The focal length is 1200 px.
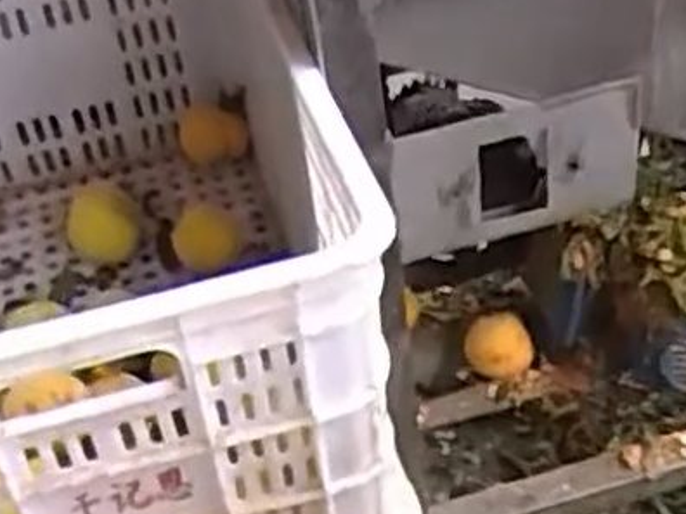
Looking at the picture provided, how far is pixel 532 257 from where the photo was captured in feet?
4.14

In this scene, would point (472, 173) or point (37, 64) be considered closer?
point (472, 173)

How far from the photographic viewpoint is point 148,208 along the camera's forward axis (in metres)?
1.12

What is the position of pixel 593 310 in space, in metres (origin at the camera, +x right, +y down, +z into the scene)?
(0.258, 0.056, 1.232)

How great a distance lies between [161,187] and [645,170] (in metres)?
0.48

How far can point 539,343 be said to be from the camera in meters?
1.29

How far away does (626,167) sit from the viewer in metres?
0.96

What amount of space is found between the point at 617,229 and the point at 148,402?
2.098ft

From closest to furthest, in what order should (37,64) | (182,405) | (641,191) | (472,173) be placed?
(182,405) → (472,173) → (37,64) → (641,191)

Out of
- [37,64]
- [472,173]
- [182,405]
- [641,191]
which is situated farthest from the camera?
[641,191]

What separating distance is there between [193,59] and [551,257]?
42.5 centimetres

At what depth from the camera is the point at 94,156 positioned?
1146mm

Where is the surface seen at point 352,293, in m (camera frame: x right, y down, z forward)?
(0.005, 0.020, 0.659)

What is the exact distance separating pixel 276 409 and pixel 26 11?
1.654ft

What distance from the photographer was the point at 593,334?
4.085ft

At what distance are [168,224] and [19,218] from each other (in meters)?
0.14

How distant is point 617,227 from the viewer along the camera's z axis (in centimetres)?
116.8

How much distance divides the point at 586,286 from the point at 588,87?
1.236 feet

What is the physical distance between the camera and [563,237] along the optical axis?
119.1 cm

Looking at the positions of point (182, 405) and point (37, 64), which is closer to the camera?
point (182, 405)

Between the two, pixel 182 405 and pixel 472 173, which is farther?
pixel 472 173

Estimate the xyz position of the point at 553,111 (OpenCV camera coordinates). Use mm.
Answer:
(157, -108, 891)

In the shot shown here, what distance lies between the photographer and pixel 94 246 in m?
1.07
